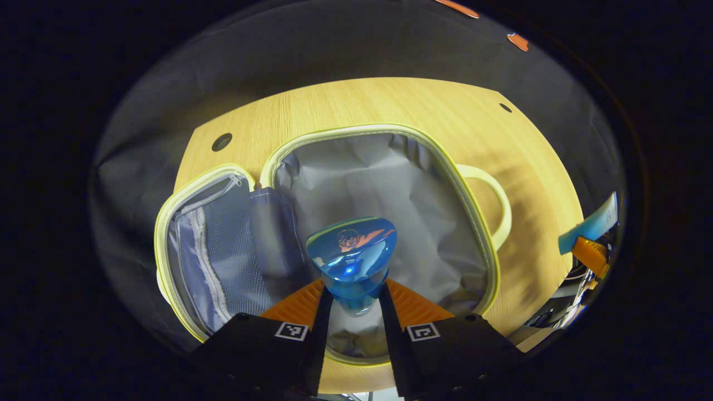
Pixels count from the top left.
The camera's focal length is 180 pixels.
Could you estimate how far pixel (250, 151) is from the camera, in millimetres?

286 mm

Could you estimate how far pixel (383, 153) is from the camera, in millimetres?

260 mm

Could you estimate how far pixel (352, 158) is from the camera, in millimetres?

257 mm

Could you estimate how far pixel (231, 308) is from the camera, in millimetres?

161 mm

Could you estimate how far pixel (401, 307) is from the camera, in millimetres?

93 mm

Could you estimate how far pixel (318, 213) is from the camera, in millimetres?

242 mm

